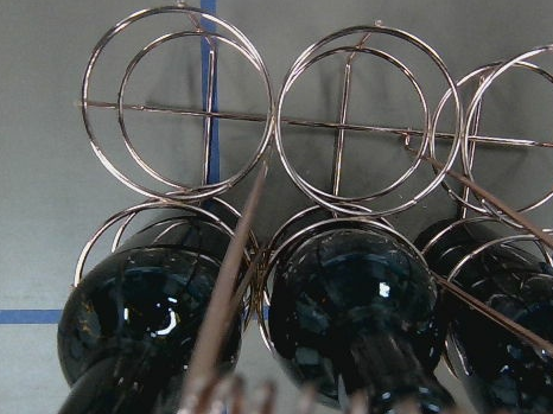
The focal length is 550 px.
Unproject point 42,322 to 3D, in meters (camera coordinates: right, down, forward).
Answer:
(-0.161, 0.079, 0.384)

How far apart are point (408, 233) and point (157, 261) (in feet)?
0.68

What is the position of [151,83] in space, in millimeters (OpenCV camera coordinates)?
(-81, -80, 362)

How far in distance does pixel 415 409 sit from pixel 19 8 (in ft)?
1.13

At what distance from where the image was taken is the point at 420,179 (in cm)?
36.5

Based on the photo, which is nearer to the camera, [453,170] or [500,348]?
[500,348]

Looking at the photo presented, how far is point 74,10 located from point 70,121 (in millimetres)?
70

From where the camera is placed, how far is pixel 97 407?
14.8 centimetres

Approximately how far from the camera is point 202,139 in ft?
1.20

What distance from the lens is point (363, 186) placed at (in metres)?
0.37

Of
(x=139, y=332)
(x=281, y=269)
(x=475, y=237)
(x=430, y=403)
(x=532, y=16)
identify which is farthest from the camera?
(x=532, y=16)

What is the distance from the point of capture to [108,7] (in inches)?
14.02

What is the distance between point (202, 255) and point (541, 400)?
143mm

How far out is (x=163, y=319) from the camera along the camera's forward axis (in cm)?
19.7

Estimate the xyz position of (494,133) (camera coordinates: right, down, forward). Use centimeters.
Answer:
(14.6, -4.9, 36.2)

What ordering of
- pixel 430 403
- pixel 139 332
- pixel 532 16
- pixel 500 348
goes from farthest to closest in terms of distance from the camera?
pixel 532 16 > pixel 500 348 > pixel 139 332 > pixel 430 403

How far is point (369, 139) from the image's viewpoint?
1.193 feet

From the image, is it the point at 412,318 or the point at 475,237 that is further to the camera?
the point at 475,237

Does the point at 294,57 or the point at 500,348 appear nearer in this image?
the point at 500,348

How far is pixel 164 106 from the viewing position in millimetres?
364

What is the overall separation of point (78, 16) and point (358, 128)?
192 millimetres

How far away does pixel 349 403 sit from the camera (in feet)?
0.54

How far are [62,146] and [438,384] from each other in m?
0.30
